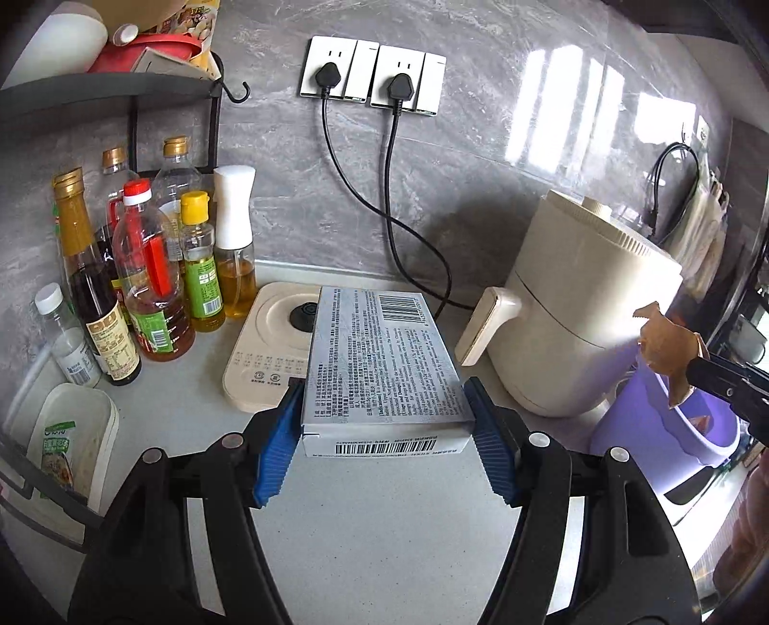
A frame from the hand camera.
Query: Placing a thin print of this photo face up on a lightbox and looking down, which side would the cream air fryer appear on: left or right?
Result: Right
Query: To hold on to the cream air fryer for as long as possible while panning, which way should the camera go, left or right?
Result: Right
